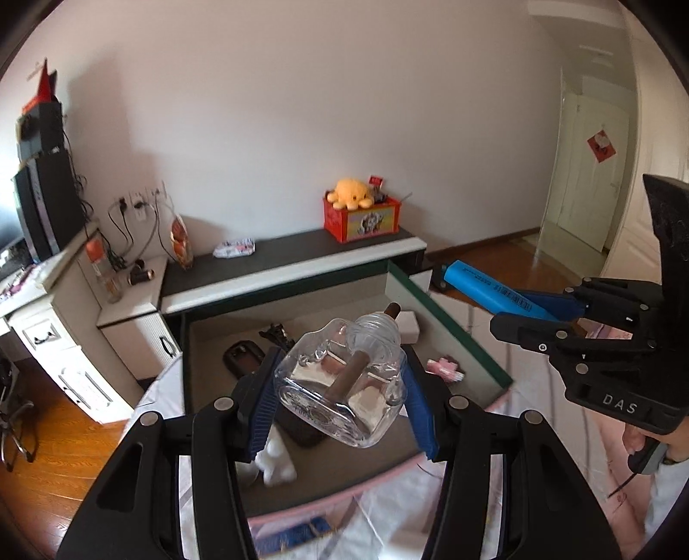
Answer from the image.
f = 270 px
Prompt: Is the yellow plush toy at (350, 193) narrow enough for the fingers, given they open to 400mm?
1) No
2) Yes
Response: 2) Yes

Prompt: Starting at the blue highlighter at (491, 294) in the picture, would you move down or up to reach the yellow plush toy at (350, 193)?
1) down
2) up
Response: 2) up

Prompt: Relative to the yellow plush toy at (350, 193), tell me if the blue highlighter at (491, 294) is right or left in the image.
1) left
2) right
Response: 2) right

